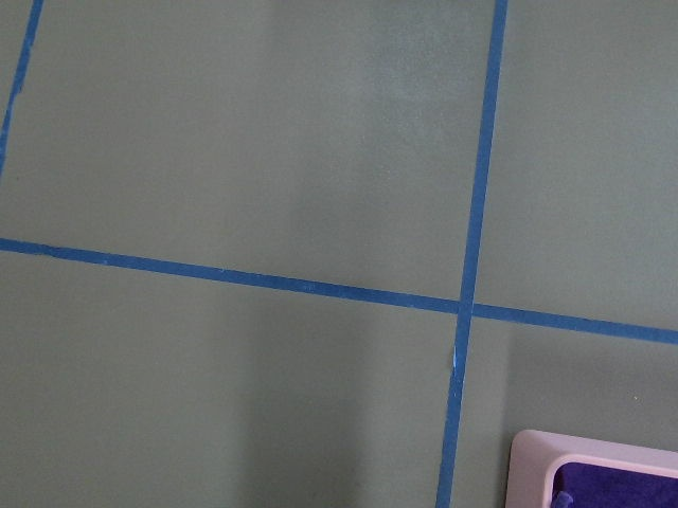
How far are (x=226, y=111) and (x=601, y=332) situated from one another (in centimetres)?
34.2

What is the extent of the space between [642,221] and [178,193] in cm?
36.5

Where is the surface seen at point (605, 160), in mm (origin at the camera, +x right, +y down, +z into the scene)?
(205, -71, 379)

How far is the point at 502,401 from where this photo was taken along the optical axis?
0.362m

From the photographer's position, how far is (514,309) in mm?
370

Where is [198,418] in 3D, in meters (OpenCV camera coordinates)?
(-0.110, 0.129, 0.379)

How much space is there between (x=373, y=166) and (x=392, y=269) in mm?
84

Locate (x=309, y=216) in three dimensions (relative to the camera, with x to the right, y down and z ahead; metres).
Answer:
(-0.024, -0.029, 0.392)

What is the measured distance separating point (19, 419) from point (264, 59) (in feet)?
1.161

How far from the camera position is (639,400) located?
35.5 centimetres

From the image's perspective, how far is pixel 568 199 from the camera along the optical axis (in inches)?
14.85

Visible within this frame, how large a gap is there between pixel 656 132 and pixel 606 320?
5.96 inches

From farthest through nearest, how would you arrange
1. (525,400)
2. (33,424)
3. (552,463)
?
(33,424), (525,400), (552,463)

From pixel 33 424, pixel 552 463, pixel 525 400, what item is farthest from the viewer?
pixel 33 424

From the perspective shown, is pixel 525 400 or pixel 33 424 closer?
pixel 525 400

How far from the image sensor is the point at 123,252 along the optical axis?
1.315ft

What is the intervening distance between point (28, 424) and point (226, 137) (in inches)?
11.03

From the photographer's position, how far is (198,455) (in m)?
0.375

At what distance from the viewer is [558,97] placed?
38.8 cm

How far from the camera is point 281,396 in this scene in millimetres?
376

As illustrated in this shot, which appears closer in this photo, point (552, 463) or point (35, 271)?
point (552, 463)

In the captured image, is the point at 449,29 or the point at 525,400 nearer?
the point at 525,400

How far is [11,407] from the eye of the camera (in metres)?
0.391
